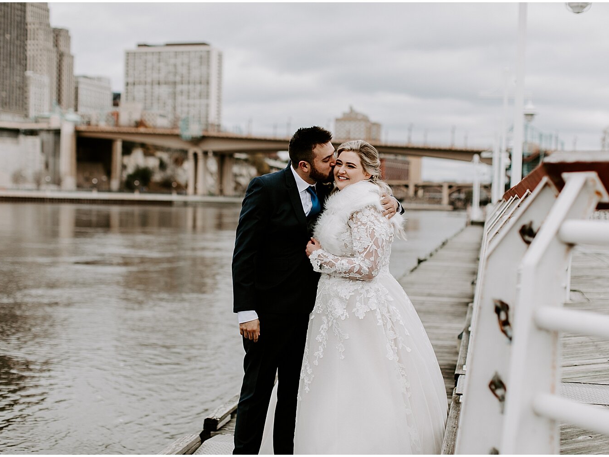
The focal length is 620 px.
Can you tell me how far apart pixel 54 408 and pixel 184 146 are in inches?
2866

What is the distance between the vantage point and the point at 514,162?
9820mm

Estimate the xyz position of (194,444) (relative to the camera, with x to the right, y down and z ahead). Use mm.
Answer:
(-711, 1392, 4003)

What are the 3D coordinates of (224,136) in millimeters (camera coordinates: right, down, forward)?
(-9367, -10865, 72999)

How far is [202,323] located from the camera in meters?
10.3

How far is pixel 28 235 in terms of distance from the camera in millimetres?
25141

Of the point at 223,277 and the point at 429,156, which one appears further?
the point at 429,156

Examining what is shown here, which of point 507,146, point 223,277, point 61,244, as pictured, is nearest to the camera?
point 223,277

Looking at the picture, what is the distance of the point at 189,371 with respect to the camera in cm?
771

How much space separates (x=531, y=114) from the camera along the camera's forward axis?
16871 mm

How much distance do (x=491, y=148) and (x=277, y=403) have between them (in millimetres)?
63014

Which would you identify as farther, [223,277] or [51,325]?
[223,277]

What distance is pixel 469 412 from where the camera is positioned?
1473mm

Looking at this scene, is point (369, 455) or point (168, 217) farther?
point (168, 217)

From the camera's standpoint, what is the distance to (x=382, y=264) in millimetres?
3357

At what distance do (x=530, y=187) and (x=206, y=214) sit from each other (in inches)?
1948

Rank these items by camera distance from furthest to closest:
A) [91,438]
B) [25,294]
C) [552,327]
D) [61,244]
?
[61,244]
[25,294]
[91,438]
[552,327]

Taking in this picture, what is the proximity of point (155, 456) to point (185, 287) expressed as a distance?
1030 centimetres

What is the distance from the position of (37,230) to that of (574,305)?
25.3 meters

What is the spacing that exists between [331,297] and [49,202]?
66.6 meters

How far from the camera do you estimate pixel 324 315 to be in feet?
11.0

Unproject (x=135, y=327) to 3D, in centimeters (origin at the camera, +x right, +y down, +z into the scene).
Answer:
(-267, 157, 979)

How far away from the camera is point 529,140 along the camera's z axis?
96.5ft
